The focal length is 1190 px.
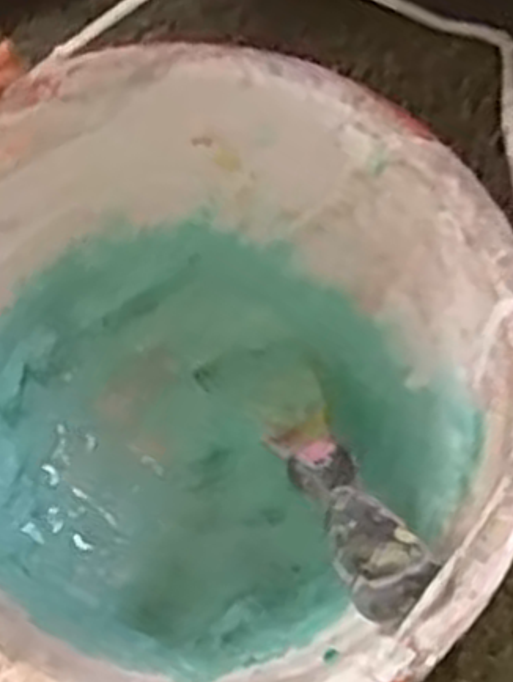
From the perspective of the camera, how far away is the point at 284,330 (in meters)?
0.550

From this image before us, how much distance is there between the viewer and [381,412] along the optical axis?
51.0 cm

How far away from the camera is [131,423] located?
1.809 feet

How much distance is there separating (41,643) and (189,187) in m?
0.199

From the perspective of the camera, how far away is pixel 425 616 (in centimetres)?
37.8

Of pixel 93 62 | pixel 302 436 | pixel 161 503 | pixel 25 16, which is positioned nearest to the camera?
pixel 93 62

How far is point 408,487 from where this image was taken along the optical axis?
474 millimetres

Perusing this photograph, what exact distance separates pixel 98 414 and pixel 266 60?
191 mm

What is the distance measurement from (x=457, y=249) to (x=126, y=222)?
0.483 feet

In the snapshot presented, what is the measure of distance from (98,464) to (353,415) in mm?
118

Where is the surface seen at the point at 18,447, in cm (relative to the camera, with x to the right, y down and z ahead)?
(-10.7, 4.8, 52.8)

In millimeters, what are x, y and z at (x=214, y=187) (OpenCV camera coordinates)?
(-18, -63, 496)

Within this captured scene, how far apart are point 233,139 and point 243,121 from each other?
1.0 centimetres

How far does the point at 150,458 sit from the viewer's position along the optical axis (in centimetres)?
54.6

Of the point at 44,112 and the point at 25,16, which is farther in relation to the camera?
the point at 25,16

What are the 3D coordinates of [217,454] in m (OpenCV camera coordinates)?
(-0.018, 0.053, 0.545)

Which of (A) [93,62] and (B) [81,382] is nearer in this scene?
(A) [93,62]

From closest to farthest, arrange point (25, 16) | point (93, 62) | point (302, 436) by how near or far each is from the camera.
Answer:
point (93, 62) < point (302, 436) < point (25, 16)

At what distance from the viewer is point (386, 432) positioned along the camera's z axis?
19.86 inches

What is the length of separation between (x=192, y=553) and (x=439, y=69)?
27.4 centimetres

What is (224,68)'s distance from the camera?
441mm

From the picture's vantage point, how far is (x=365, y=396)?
52.4 cm

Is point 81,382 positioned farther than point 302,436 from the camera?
Yes
